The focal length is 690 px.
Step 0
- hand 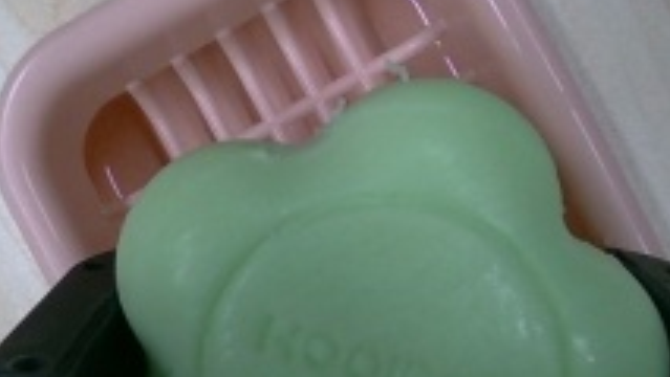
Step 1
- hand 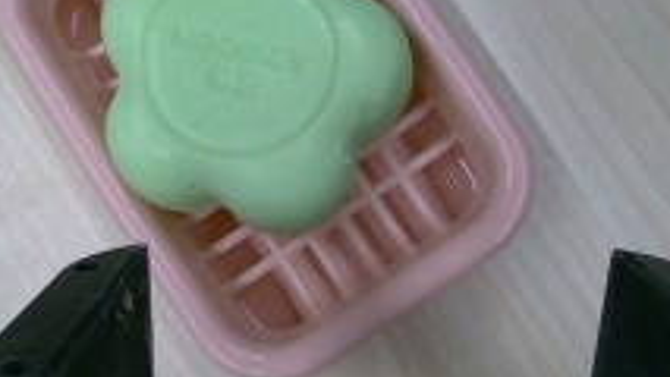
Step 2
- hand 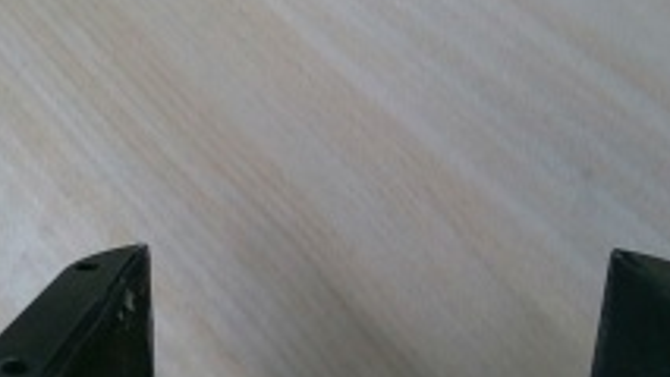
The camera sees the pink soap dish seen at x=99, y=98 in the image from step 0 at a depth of 11.0 centimeters.
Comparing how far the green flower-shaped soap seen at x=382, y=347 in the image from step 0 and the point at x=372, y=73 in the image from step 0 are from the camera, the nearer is the green flower-shaped soap seen at x=382, y=347 in the image from step 0.
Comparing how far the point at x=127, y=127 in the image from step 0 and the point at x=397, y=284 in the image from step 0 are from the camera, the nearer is the point at x=397, y=284 in the image from step 0.
